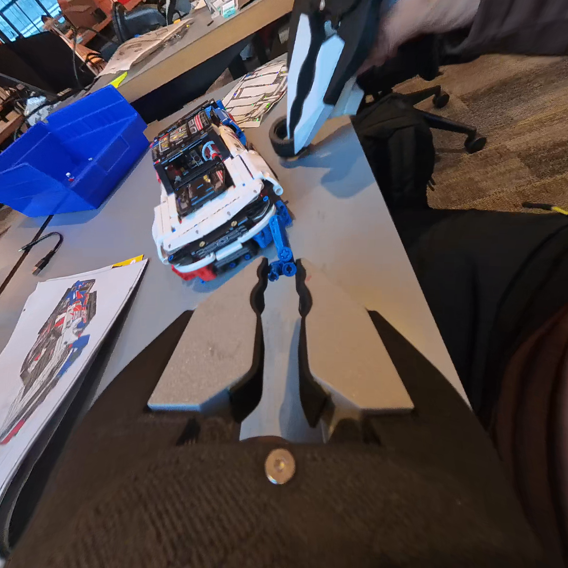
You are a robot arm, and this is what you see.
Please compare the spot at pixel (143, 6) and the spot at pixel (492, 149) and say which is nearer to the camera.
the spot at pixel (143, 6)
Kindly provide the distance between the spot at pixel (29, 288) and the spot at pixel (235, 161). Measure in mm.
385 millimetres
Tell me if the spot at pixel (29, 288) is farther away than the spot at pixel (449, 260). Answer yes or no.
yes
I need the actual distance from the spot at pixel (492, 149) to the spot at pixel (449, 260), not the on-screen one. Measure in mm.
1127 millimetres
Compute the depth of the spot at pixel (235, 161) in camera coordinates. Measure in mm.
249 millimetres
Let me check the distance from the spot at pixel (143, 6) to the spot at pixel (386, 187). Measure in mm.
764 millimetres
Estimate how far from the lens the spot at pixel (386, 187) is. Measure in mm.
741 millimetres
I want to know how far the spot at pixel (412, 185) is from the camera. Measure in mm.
738 millimetres
